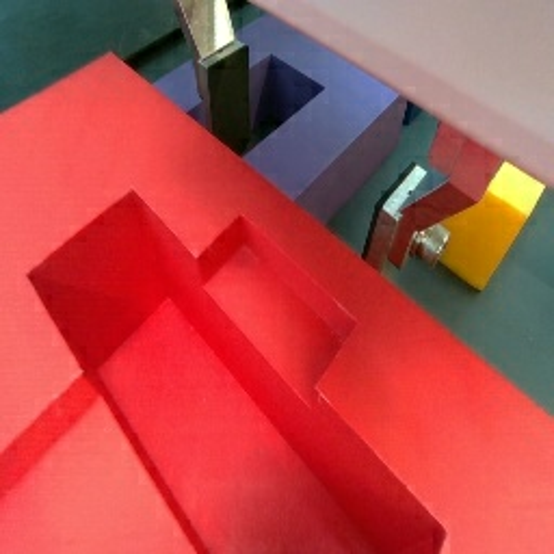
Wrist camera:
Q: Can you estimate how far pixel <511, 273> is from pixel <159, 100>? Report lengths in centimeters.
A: About 16.3 centimeters.
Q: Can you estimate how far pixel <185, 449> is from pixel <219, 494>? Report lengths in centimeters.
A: About 1.7 centimeters.
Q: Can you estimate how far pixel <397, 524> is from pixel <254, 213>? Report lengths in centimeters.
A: About 7.0 centimeters.
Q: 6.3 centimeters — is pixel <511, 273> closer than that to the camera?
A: no
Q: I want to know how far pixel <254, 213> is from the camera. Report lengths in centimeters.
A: Looks like 10.0 centimeters.
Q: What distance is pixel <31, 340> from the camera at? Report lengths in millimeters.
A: The camera is 82 millimeters from pixel <31, 340>.
